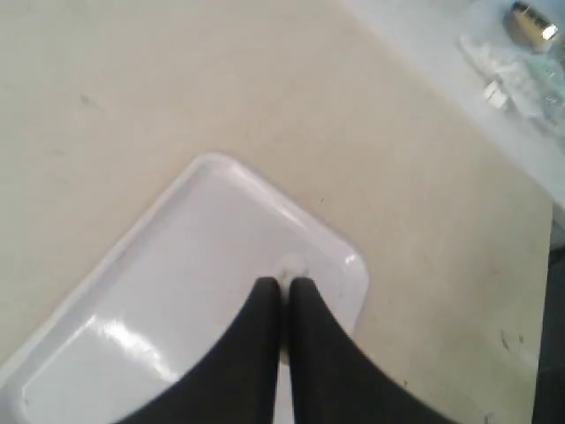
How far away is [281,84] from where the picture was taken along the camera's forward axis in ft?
1.616

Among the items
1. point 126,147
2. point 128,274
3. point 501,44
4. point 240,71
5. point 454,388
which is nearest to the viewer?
point 128,274

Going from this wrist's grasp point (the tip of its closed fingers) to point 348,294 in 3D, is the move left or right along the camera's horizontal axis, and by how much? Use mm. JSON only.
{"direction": "right", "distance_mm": 58}

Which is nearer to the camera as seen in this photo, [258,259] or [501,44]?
[258,259]

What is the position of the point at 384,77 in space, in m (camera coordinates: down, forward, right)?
(-0.161, 0.612, 0.145)

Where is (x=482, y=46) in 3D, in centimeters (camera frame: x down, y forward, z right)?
(-25.5, 76.7, 35.1)

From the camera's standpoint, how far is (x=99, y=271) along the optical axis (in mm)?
286

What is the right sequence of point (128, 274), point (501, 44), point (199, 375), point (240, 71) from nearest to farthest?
point (199, 375)
point (128, 274)
point (240, 71)
point (501, 44)

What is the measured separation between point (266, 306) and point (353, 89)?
49.7cm

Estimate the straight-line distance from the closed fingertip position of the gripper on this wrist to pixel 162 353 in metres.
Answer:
0.198

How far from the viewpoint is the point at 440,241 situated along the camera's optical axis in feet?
1.623

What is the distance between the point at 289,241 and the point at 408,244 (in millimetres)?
153

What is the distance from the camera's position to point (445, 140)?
0.608 metres

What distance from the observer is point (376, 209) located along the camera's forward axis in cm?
46.7

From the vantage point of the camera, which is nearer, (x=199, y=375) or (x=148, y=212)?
(x=199, y=375)

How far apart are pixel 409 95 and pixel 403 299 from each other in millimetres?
318

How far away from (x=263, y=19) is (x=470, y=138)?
34.7 cm

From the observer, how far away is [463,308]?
18.06 inches

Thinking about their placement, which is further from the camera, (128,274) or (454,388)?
(454,388)

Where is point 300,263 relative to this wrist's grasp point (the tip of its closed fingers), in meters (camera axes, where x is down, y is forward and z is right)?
(0.030, 0.258, 0.015)

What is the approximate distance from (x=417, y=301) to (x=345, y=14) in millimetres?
430

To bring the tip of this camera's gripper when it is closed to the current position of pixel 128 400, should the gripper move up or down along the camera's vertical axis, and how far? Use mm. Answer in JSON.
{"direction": "down", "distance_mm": 93}

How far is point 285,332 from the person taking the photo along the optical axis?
0.107m

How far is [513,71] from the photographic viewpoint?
0.752m

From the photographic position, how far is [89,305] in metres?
0.277

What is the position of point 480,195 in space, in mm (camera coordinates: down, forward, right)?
(4, 583, 266)

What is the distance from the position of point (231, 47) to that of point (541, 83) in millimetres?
575
